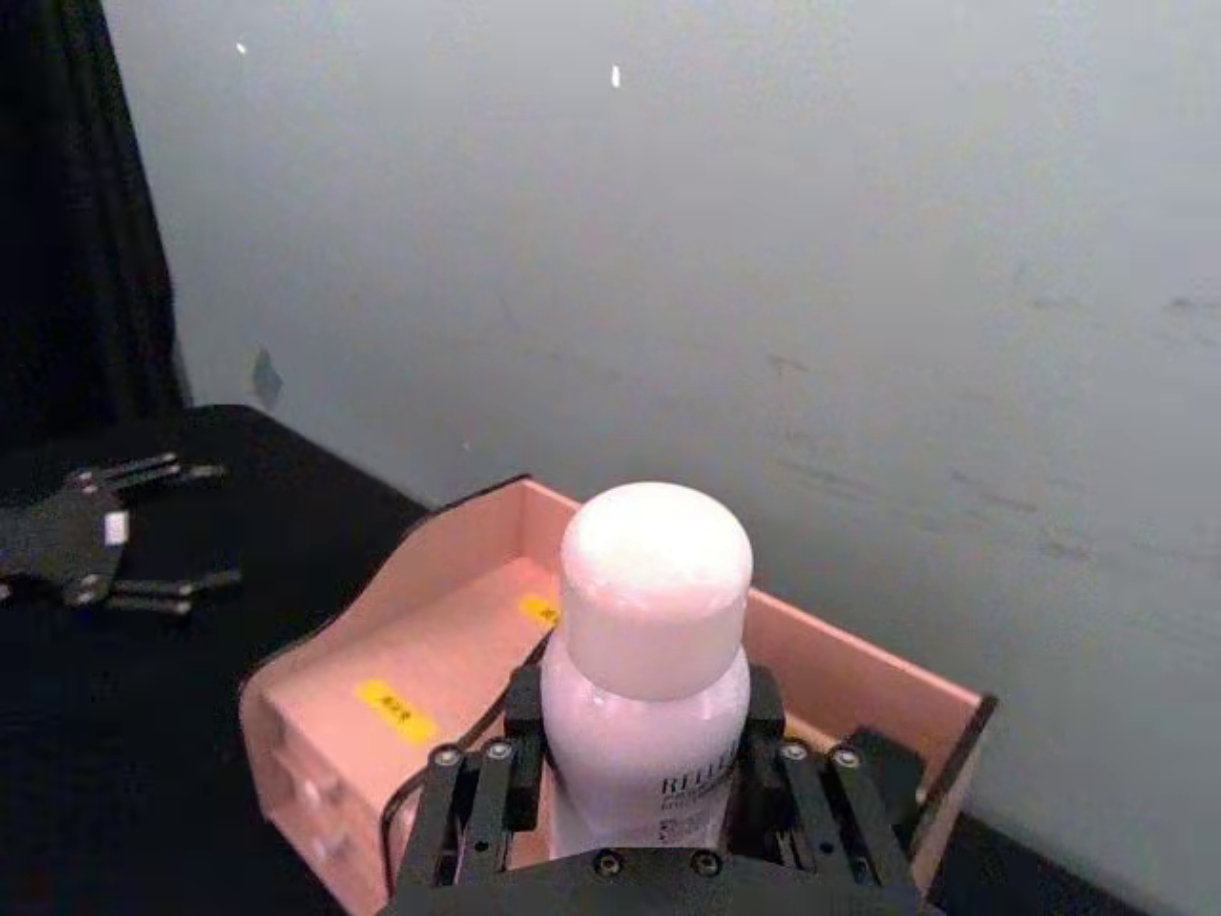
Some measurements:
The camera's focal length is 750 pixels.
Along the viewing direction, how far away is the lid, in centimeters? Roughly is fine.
about 12 cm
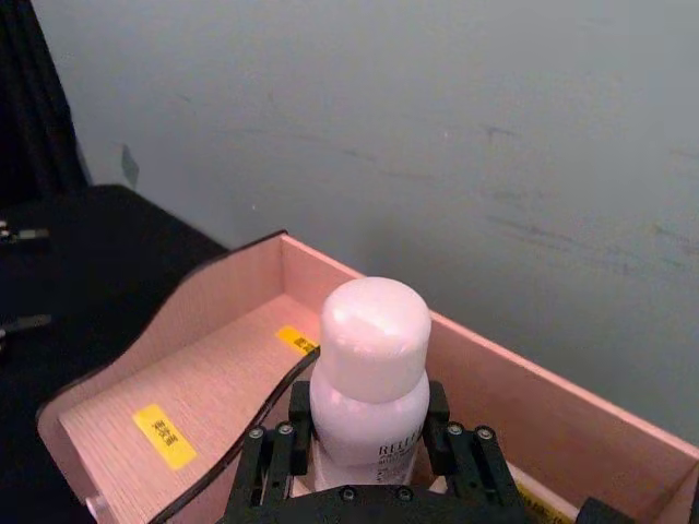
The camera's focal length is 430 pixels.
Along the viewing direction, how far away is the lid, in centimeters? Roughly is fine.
about 12 cm
